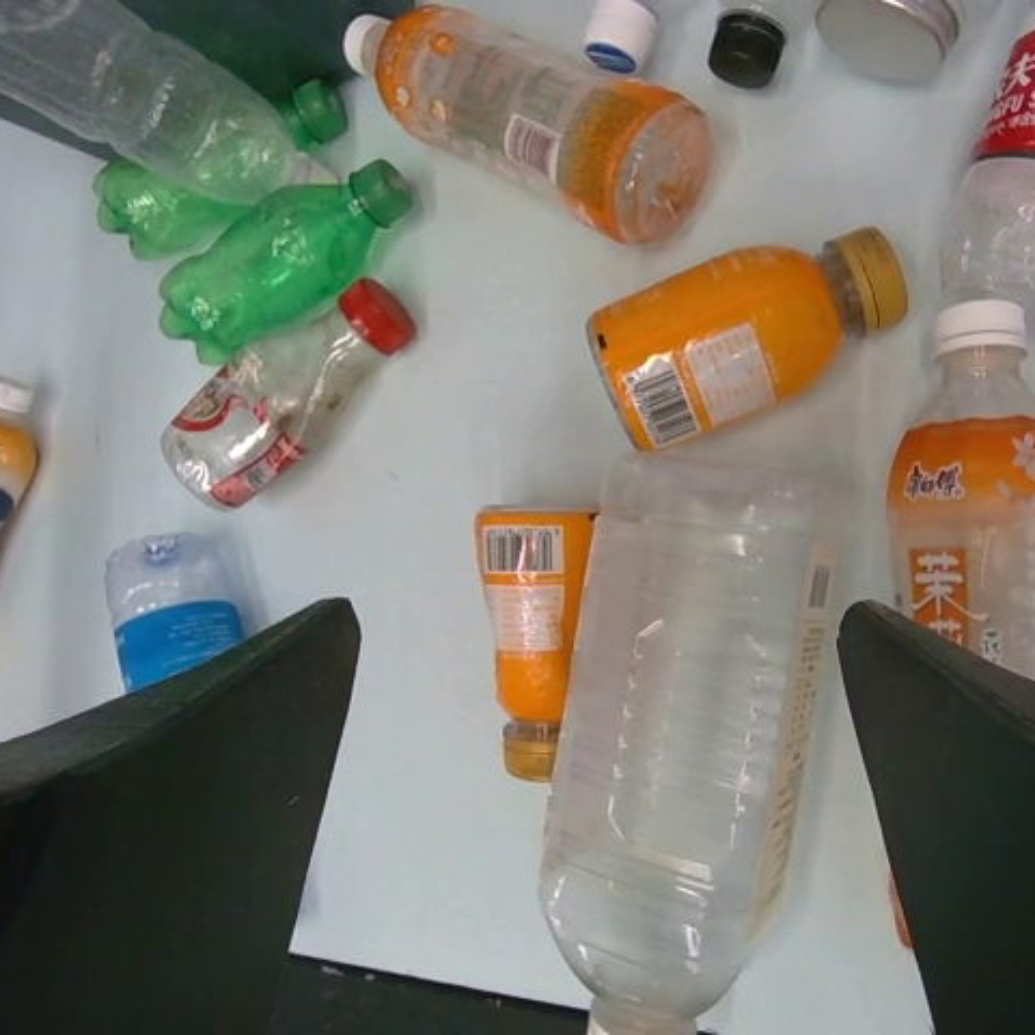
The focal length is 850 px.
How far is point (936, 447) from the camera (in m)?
0.276
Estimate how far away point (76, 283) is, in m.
0.609
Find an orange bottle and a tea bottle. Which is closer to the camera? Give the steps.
Orange bottle: pixel (529, 626), depth ≈ 34.2 cm
Tea bottle: pixel (988, 540), depth ≈ 26.3 cm
Compare the depths: 26.3 < 34.2
Closer: tea bottle
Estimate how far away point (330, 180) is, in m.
0.483
